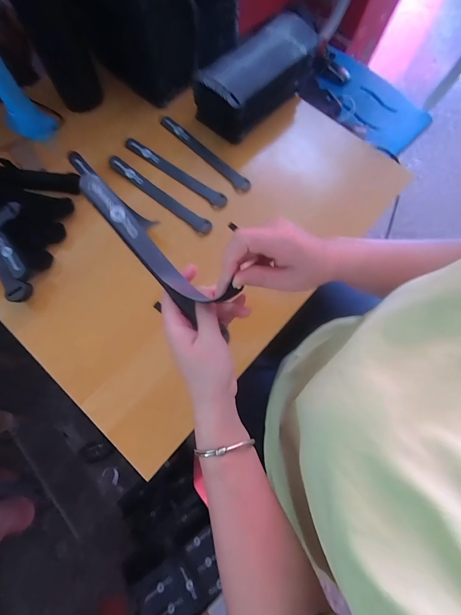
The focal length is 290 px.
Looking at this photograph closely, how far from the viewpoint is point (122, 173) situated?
1.484ft

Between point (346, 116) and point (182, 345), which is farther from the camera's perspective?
point (346, 116)

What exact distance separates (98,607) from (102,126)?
3.359ft

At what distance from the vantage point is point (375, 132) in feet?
2.107

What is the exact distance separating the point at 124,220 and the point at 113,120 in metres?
0.385

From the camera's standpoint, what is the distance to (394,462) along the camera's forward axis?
0.160 m

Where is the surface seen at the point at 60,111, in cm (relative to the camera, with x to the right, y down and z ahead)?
(-31.4, -36.0, 50.8)

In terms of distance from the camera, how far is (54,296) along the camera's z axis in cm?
39.7

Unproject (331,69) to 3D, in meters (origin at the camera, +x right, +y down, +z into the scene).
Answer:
(0.242, -0.578, 0.698)

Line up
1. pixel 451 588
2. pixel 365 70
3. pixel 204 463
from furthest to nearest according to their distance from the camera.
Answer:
pixel 365 70
pixel 204 463
pixel 451 588

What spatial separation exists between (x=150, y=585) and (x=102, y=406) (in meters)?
0.448

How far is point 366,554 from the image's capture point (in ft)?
0.465

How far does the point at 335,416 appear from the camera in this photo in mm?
197

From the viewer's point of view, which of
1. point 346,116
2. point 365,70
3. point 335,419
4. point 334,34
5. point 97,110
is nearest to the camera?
point 335,419

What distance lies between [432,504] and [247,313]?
0.182 m

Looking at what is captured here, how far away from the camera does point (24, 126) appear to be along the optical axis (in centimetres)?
47.9

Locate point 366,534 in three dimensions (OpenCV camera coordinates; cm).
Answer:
(6.6, 11.1, 14.7)

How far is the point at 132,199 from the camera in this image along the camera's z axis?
1.464 ft

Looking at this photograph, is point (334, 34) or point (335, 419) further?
point (334, 34)

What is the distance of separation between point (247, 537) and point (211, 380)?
121mm

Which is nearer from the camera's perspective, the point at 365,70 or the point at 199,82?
the point at 199,82

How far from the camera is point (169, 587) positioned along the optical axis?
55.4 centimetres

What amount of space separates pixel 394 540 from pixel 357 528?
1.7cm
